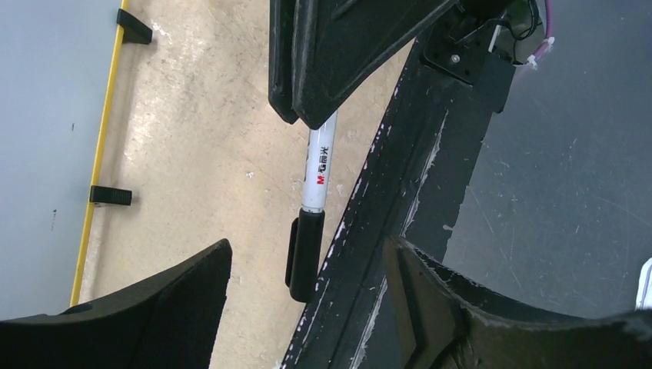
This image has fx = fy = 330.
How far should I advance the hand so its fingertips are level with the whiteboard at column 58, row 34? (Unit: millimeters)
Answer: 151 millimetres
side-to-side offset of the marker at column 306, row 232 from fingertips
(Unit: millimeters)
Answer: 2 millimetres to the left
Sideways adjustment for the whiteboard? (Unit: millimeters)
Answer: 182 millimetres to the left
